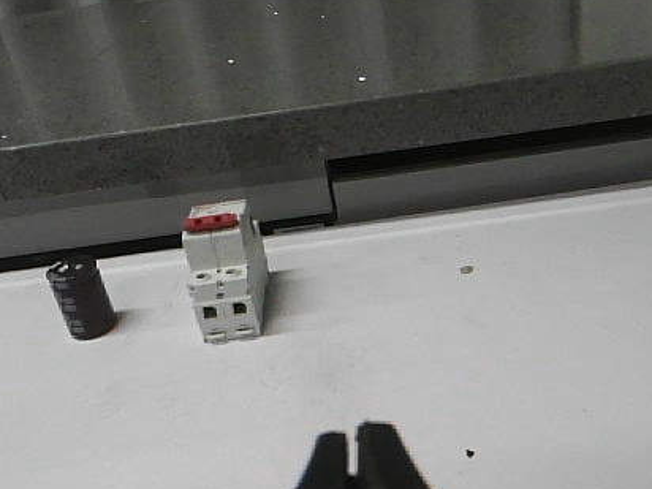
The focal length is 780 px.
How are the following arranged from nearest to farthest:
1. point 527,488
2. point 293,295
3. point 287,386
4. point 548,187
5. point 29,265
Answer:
point 527,488
point 287,386
point 293,295
point 548,187
point 29,265

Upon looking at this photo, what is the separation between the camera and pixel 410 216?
0.577m

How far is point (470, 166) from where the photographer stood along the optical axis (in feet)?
1.863

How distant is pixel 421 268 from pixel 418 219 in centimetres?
7.1

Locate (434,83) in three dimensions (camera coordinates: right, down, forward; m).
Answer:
(0.073, -0.109, 0.529)

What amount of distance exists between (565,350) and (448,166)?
20.7 cm

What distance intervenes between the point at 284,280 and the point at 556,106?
21.4 centimetres

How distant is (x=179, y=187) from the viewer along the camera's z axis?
58.1 centimetres

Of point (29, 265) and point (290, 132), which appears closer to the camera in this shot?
point (290, 132)

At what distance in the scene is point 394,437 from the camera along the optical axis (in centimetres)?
10.8

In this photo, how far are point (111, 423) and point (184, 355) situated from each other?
6.3 cm

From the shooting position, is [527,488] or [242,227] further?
[242,227]

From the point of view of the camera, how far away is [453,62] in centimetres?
56.4

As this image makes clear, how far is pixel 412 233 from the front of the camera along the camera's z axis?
54.9 centimetres

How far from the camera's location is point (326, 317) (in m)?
0.472

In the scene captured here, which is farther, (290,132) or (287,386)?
(290,132)

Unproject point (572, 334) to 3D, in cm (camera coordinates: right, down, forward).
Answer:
(13.3, 4.9, 41.6)

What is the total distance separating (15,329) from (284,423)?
22.7 cm

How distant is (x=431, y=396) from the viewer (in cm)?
39.0

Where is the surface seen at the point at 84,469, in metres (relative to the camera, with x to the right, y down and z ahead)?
(-0.119, 0.111, 0.385)

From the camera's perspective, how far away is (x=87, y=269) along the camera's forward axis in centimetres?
48.2

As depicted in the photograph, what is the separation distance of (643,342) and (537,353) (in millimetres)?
54

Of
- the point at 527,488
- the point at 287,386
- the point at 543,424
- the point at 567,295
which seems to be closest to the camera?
the point at 527,488
